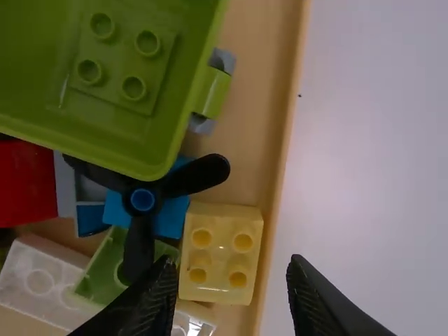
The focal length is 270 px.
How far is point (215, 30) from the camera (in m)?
0.074
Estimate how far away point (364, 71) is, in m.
0.121
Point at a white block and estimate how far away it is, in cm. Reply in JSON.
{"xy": [35, 281], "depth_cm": 11.9}
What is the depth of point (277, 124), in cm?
12.3
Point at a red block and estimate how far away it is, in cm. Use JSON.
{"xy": [27, 183], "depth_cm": 10.3}
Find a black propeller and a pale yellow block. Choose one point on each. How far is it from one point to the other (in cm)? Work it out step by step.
Black propeller: pixel (192, 177), depth ≈ 9.9 cm
Pale yellow block: pixel (222, 254), depth ≈ 11.4 cm
Offset in the image plane ≈ 3.4 cm
Depth offset = 11.4 - 9.9 = 1.5 cm
Straight-line distance = sqrt(offset in the image plane^2 + depth offset^2) = sqrt(3.4^2 + 1.5^2) = 3.7 cm
